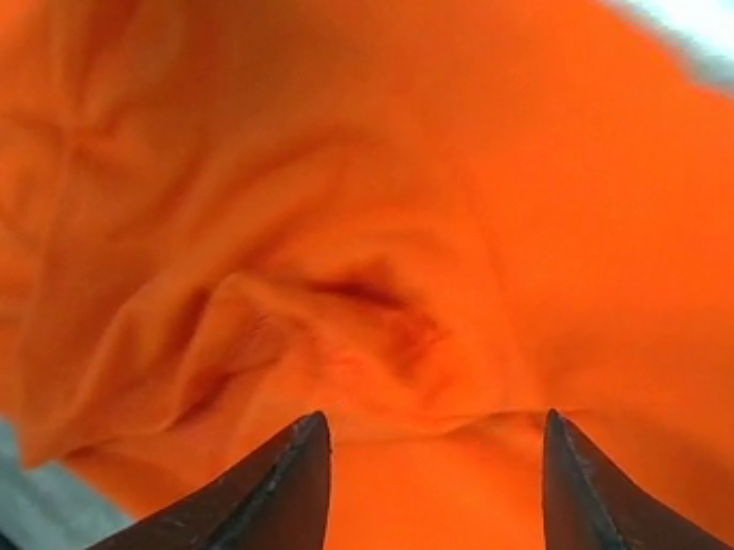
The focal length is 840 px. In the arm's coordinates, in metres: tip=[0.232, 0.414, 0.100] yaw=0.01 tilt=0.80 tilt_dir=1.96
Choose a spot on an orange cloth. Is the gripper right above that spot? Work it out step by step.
Orange cloth: at (281, 146)
Where the gripper would land: (524, 380)
Gap right in the image ≈ -0.067 m
Gap up in the image ≈ 0.057 m
Image right, in the arm's axes = (cos(yaw), sin(yaw)) = (cos(0.01), sin(0.01)) = (1.000, 0.010)
Image up, in the arm's axes = (-sin(yaw), cos(yaw)) = (-0.010, 1.000)
Move = gap right * image right + gap up * image up = -0.067 * (1.000, 0.010) + 0.057 * (-0.010, 1.000) = (-0.068, 0.056) m
New position = tip + move = (0.232, 0.414) + (-0.068, 0.056) = (0.164, 0.470) m
Distance to move = sqrt((-0.068)^2 + 0.056^2) = 0.088 m
Lined up (within 0.02 m)? 0.088 >= 0.02, so no
